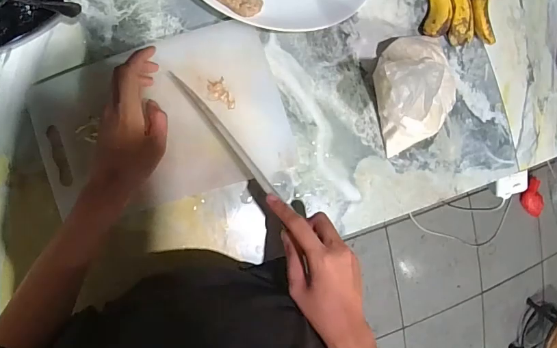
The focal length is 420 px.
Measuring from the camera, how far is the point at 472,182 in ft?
1.86

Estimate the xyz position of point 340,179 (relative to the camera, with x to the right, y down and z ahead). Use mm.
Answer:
(78, 5, 526)

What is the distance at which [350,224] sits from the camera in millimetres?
527

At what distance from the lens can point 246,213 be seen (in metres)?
0.50

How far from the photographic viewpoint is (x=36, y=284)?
0.35 meters

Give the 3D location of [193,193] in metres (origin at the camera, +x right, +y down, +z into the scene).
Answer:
(-0.100, 0.023, 0.492)

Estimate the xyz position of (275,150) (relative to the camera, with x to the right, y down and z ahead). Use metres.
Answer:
(-0.003, -0.027, 0.502)

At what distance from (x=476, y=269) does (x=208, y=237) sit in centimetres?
147.4

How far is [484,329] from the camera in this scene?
163.6cm

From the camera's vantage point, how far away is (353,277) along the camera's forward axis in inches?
16.47

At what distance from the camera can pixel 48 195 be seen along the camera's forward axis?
451 millimetres

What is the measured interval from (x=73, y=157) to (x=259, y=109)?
229mm

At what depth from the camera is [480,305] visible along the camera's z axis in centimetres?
161.7

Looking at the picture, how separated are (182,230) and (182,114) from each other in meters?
0.14

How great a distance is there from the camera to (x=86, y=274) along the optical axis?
1.280 feet
